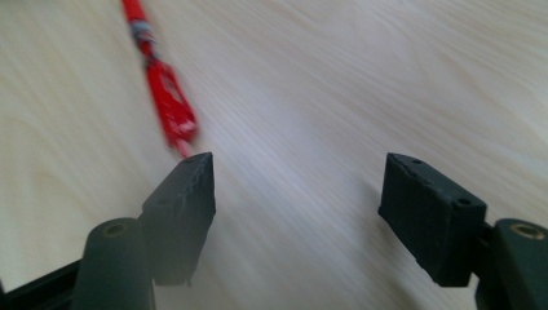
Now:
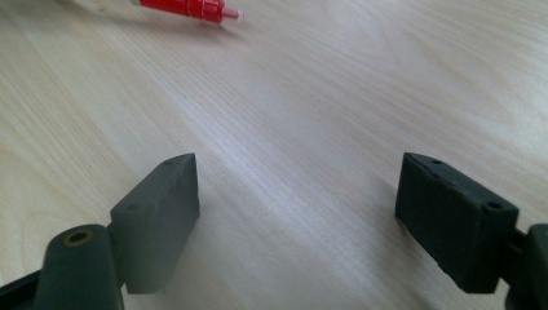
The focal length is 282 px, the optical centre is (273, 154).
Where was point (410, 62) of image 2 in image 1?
[442, 88]
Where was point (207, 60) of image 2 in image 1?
[231, 82]
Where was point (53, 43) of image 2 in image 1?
[85, 61]
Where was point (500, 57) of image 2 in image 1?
[546, 84]
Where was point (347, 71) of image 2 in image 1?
[373, 98]
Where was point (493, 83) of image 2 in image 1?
[535, 114]
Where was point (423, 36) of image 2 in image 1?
[458, 59]
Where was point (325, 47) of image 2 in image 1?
[351, 69]
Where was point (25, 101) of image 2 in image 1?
[58, 122]
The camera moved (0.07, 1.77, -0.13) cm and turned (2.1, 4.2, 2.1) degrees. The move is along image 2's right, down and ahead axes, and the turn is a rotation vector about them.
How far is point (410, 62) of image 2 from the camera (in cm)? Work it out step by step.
Match in image 1: (442, 88)
Lens distortion: small
Without the rotation = (442, 88) rotated by (-2.1, -4.2, -2.1) degrees = (412, 96)
Disparity in y = 96 - 62 = 34 px
Pixels from centre = 96 - 154 = -58 px
Depth = (focal length × move down - pixels from centre × move ahead) / disparity = (282 × 1.77 - (-58) × (-0.13)) / 34 = (499.14 - 7.54) / 34 = 491.6 / 34 = 14.5 cm
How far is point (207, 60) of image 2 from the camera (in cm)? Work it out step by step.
Match in image 1: (231, 82)
Lens distortion: small
Without the rotation = (231, 82) rotated by (-2.1, -4.2, -2.1) degrees = (208, 94)
Disparity in y = 94 - 60 = 34 px
Pixels from centre = 94 - 154 = -60 px
Depth = (focal length × move down - pixels from centre × move ahead) / disparity = (282 × 1.77 - (-60) × (-0.13)) / 34 = (499.14 - 7.8) / 34 = 491.34 / 34 = 14.5 cm
